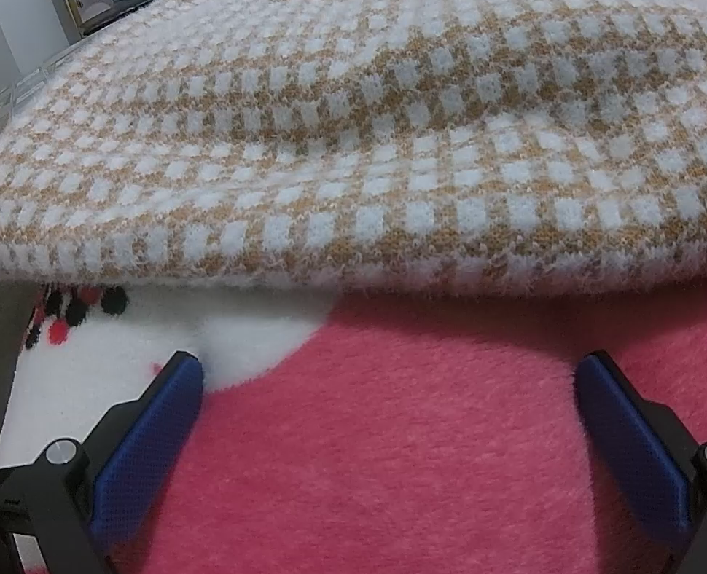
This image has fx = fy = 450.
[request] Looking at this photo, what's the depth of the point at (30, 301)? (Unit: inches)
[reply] 6.8
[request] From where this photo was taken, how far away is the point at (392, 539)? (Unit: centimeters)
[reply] 10.5
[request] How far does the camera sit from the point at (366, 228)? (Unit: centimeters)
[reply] 13.2
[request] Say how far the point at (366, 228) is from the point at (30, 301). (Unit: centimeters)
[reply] 16.4
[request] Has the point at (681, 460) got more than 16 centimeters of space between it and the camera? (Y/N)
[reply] N.
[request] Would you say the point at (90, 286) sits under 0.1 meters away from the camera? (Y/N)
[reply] N.
